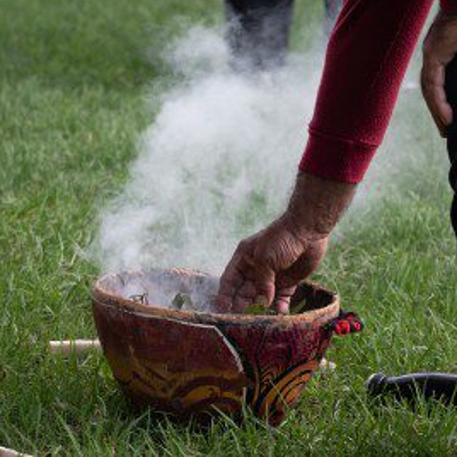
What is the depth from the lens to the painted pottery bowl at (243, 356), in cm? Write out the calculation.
Opposite edges: (91, 298), (362, 327)
Actual size parallel to the image plane ≈ 36.9 cm
Apparent size = √((362 − 91)² + (327 − 298)²) = 273 px
Focal length ≈ 2150 px
Distance from the camera = focal length × actual size / apparent size = 2150 × 36.9 / 273 = 290.6 cm
